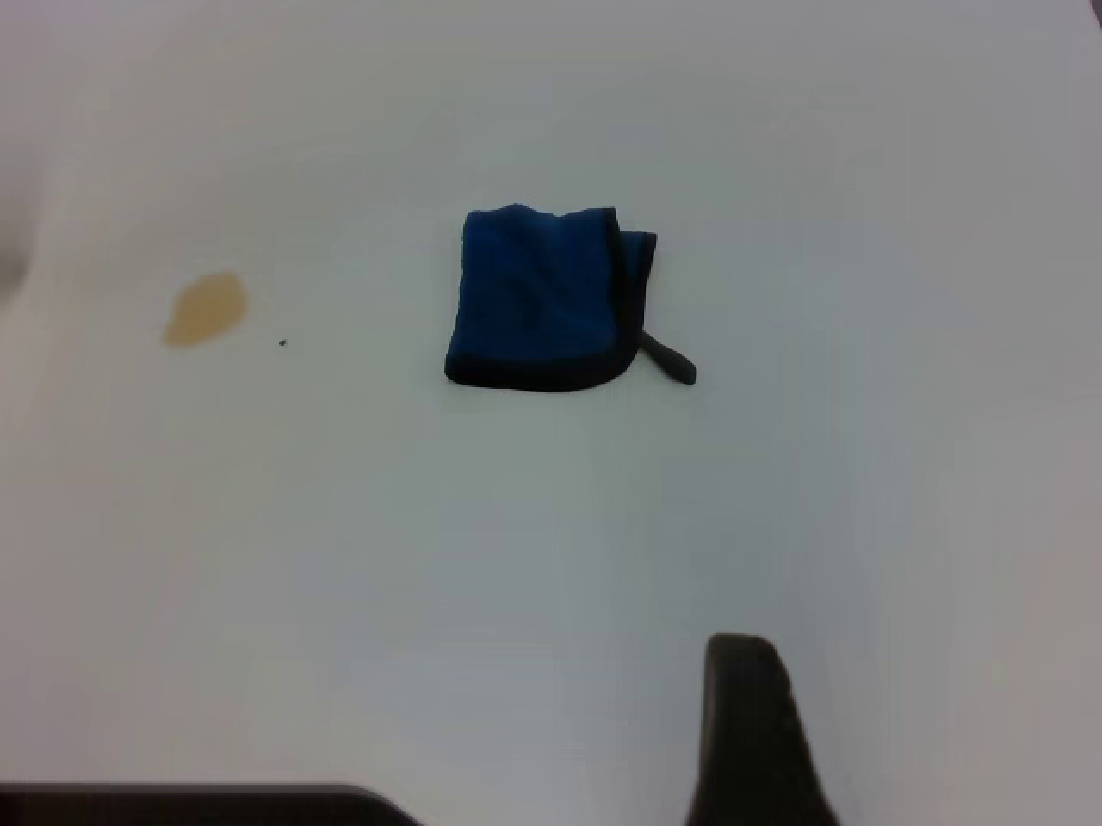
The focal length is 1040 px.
How much distance separates the camera from the blue rag? -> 59.1 cm
Exceeds 7 cm in width: the stain located at (212,305)? True or false? -> False
